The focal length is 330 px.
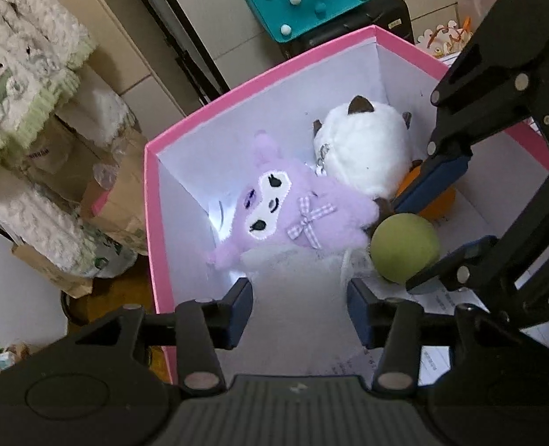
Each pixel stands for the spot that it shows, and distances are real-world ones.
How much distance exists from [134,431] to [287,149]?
10.16 inches

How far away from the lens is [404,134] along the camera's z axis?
0.727 feet

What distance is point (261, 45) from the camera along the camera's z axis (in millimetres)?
872

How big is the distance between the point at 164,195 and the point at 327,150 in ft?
0.394

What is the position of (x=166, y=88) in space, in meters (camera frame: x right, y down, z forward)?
(-0.364, -0.439, 0.991)

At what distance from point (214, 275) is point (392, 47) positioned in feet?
0.699

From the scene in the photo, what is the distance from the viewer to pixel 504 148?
0.146 m

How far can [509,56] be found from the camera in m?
0.093

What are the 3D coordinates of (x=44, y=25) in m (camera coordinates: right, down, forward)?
(-0.588, -0.480, 0.560)

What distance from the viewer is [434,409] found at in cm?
4.7

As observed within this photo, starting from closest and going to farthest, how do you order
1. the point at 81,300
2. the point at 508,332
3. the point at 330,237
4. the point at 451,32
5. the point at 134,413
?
the point at 134,413
the point at 508,332
the point at 330,237
the point at 451,32
the point at 81,300

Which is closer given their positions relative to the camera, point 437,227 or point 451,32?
point 437,227

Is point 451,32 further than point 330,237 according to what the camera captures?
Yes

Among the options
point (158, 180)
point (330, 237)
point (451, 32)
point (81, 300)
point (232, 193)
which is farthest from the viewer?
point (81, 300)

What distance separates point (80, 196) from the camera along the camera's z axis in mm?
1064

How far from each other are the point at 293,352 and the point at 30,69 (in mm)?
777

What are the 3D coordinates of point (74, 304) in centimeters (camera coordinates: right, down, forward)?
(-85.4, 35.2, 118.8)

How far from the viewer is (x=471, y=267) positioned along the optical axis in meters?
0.112

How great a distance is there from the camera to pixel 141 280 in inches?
47.82

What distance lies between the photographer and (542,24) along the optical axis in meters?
0.074

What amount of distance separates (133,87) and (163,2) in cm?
29.9

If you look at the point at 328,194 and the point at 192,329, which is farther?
the point at 328,194

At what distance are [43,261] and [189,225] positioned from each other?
102.6 cm
